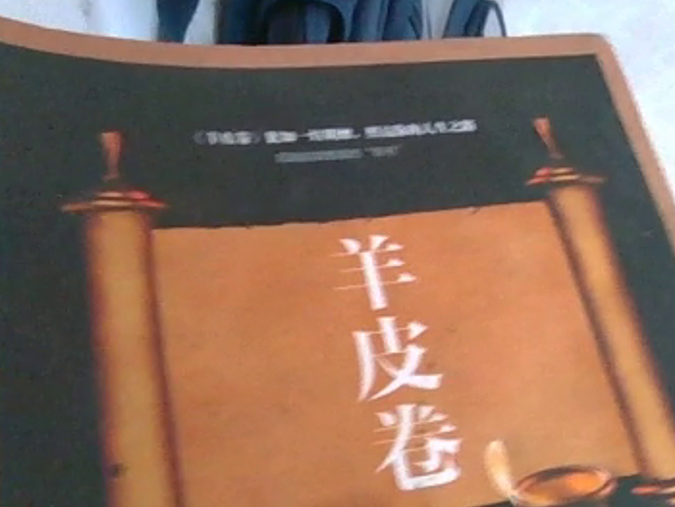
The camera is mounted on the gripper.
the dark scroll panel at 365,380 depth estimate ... 13 centimeters
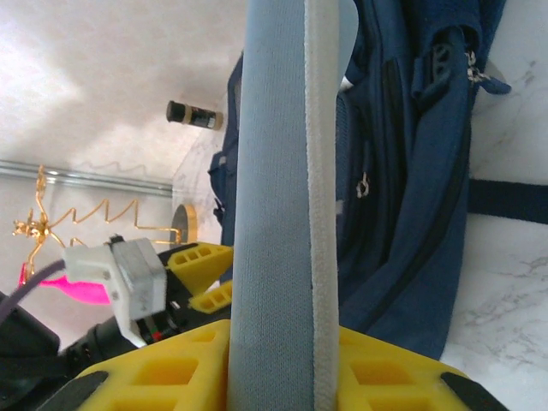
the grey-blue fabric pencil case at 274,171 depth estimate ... 7 centimeters
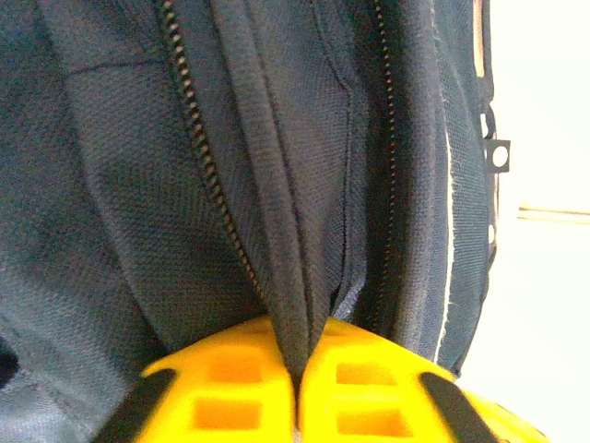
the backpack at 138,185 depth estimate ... 7 centimeters
